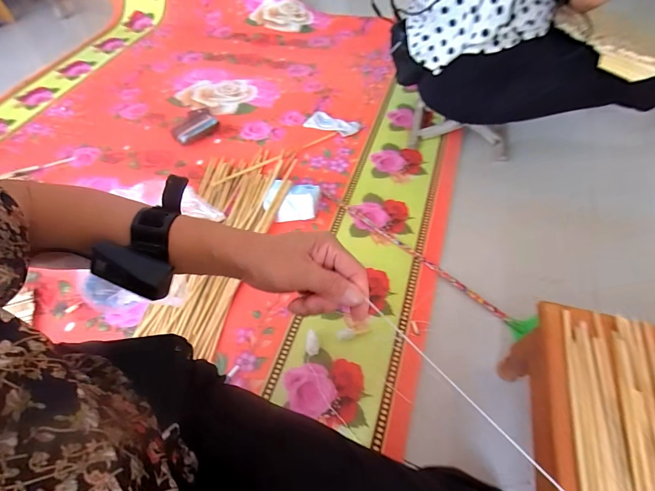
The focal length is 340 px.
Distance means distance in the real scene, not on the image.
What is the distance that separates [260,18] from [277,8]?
0.326ft

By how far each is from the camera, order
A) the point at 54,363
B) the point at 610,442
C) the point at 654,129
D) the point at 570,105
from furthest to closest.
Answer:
1. the point at 654,129
2. the point at 570,105
3. the point at 610,442
4. the point at 54,363

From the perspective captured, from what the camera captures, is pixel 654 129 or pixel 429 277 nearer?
pixel 429 277

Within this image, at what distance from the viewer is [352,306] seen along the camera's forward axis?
309mm

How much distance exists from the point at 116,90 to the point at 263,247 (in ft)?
4.45

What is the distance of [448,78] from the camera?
844mm

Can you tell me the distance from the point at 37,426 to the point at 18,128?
1498mm

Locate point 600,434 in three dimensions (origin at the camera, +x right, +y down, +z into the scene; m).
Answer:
(0.321, 0.223, 0.408)

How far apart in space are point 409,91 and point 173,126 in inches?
33.40

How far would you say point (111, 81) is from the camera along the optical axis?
129.7cm

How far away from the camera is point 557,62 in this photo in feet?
2.59

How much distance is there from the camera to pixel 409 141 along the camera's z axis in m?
1.09

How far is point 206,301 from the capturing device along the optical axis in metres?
0.75

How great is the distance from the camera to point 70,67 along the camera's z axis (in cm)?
134.0

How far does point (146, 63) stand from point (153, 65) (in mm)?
33

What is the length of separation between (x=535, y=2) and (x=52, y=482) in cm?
107.6

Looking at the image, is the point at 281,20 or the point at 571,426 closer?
the point at 571,426

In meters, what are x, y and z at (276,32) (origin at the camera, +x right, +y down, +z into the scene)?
(-0.236, -0.970, 1.525)

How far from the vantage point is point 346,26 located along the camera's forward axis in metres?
1.58

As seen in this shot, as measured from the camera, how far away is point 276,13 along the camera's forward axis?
1563 mm

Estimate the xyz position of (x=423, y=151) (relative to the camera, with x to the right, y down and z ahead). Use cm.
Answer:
(30.4, -29.7, 108.7)

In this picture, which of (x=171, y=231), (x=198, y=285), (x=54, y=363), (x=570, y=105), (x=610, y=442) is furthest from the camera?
(x=570, y=105)

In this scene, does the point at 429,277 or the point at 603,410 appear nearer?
the point at 603,410
